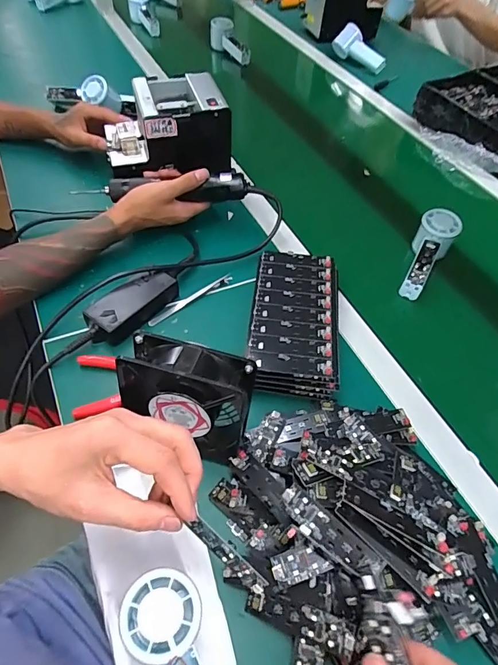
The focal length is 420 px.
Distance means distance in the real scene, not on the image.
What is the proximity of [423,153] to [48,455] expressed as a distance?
0.93 m

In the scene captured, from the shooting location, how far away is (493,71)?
3.296 ft

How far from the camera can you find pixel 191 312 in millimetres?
560

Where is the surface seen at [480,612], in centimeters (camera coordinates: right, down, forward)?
(19.5, 23.5, 35.2)

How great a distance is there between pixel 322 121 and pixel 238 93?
0.29 meters

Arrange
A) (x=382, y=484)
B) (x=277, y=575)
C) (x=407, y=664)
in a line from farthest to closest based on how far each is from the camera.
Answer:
(x=382, y=484)
(x=277, y=575)
(x=407, y=664)

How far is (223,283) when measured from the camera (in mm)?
583

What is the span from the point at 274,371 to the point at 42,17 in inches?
61.63

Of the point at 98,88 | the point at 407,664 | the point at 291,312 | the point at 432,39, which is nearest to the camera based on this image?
the point at 407,664

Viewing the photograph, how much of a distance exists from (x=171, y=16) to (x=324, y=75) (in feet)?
2.02

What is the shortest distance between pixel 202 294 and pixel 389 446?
0.30 m

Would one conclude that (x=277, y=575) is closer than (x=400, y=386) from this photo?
Yes

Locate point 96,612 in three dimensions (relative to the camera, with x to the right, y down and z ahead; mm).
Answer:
(-185, 340, 508)

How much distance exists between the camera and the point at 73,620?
1.605ft

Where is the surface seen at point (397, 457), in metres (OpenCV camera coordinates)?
(0.144, 0.121, 0.405)

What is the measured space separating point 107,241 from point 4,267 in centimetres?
13.0

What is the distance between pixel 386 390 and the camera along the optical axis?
0.52 m

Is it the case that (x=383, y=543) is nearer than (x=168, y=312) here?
Yes

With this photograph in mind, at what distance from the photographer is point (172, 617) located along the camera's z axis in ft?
0.98

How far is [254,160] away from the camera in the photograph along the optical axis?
5.465 ft

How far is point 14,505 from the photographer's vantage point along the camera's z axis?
1179 mm

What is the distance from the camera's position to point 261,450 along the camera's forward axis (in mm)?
432

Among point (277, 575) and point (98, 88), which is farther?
point (98, 88)
